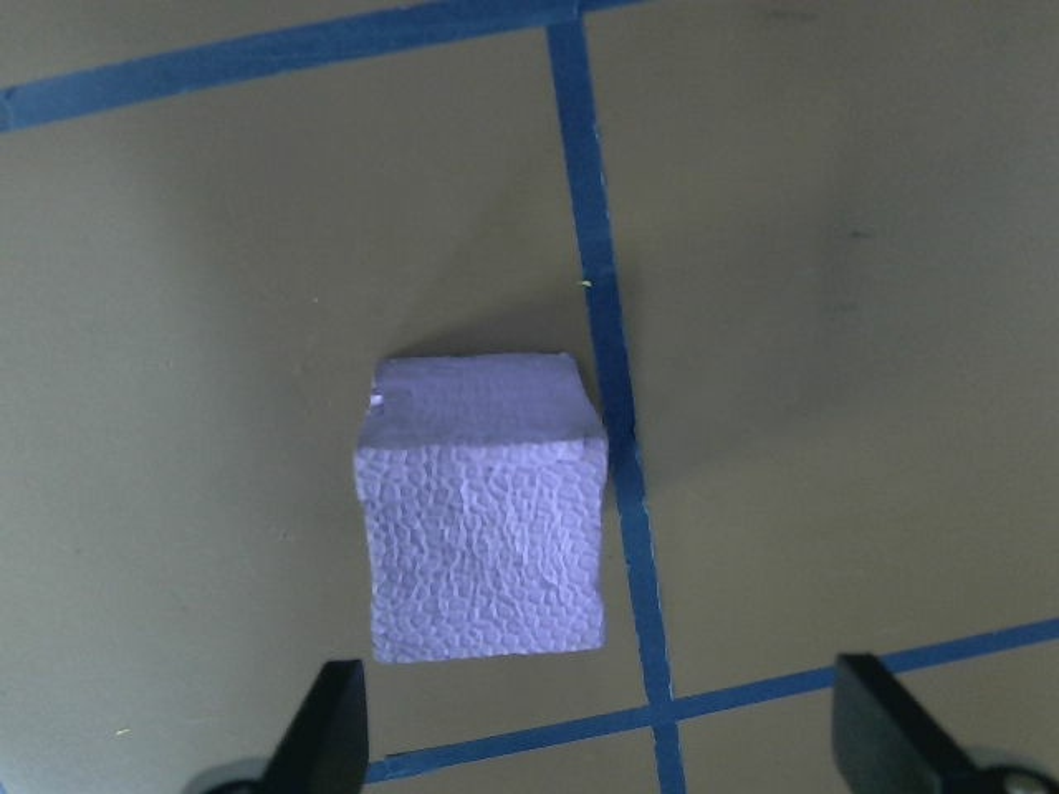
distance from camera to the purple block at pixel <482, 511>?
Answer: 177 mm
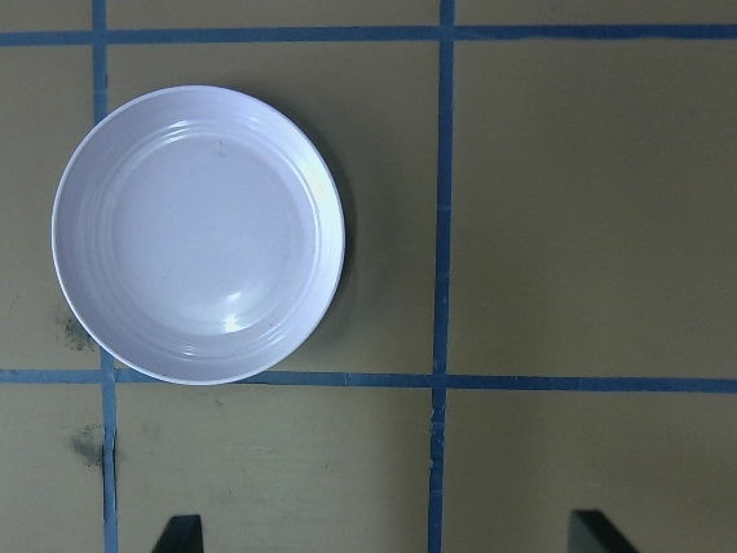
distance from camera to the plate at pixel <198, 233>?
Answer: 423 mm
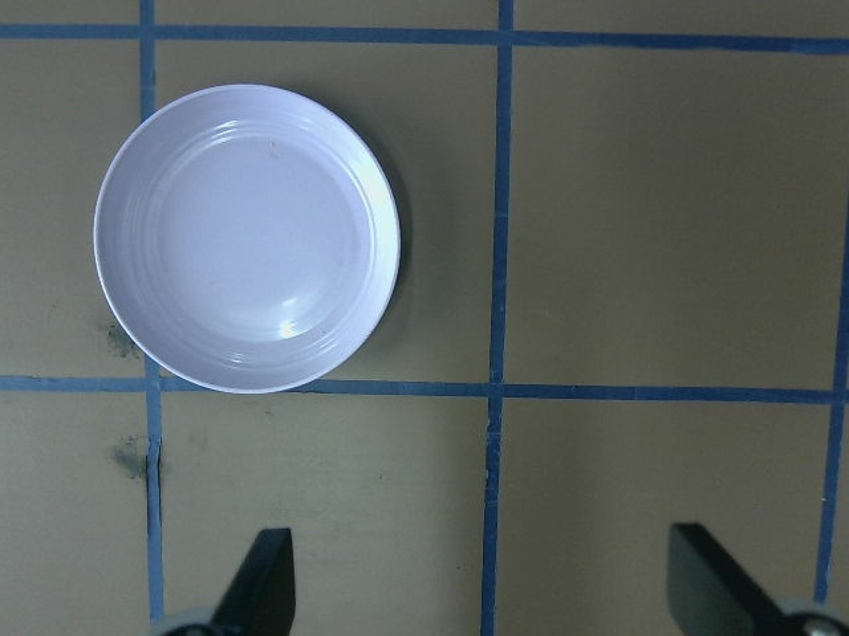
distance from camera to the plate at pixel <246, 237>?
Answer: 420 mm
